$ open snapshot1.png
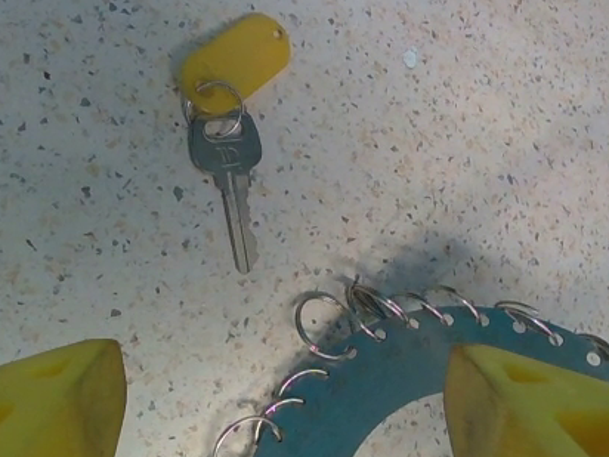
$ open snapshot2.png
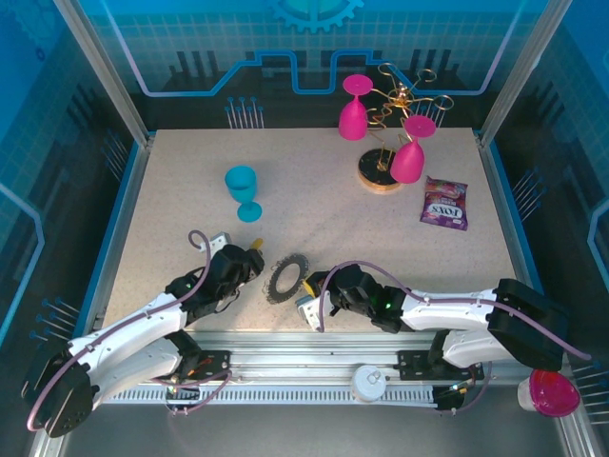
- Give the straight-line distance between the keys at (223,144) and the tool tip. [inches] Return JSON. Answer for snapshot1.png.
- {"value_in": 4.2}
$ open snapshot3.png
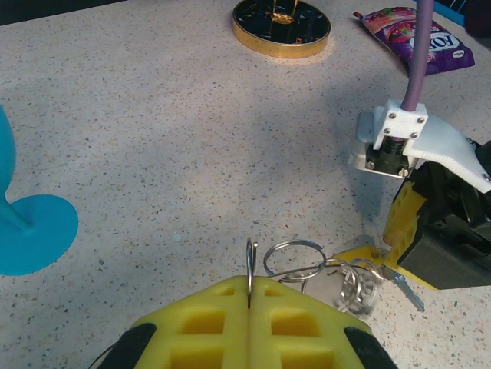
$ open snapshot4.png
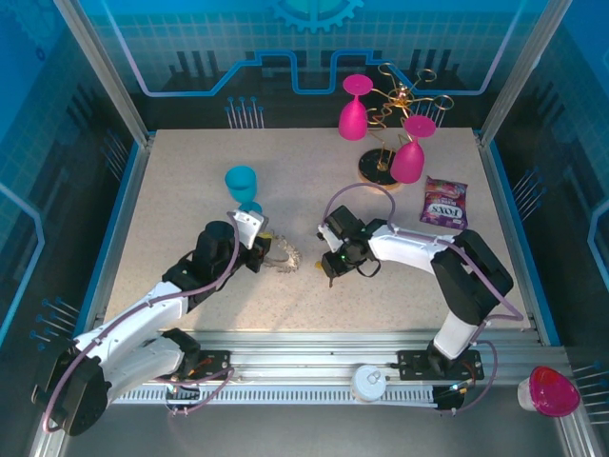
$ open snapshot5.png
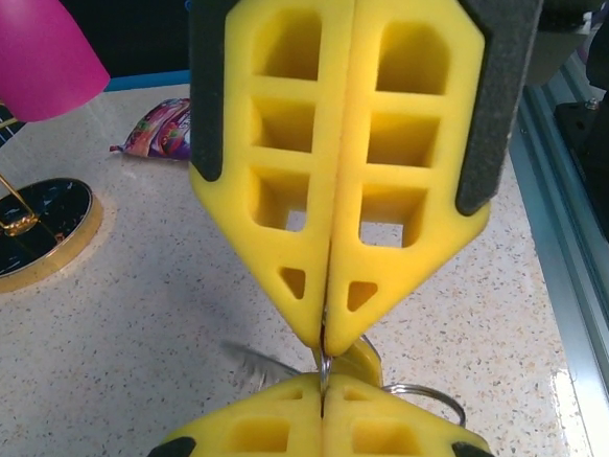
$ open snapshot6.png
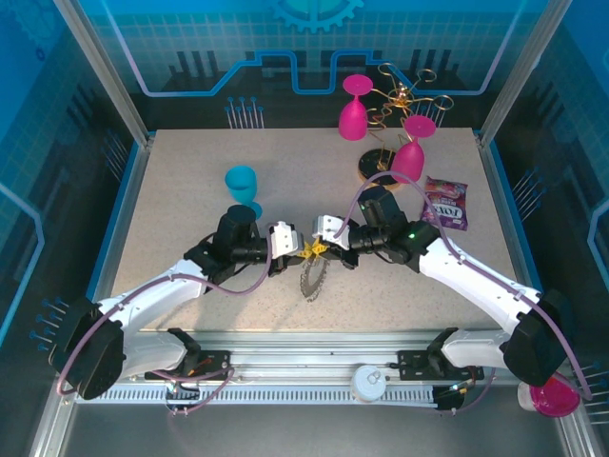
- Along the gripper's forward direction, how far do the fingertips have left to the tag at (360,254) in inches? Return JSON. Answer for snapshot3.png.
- {"value_in": 5.6}
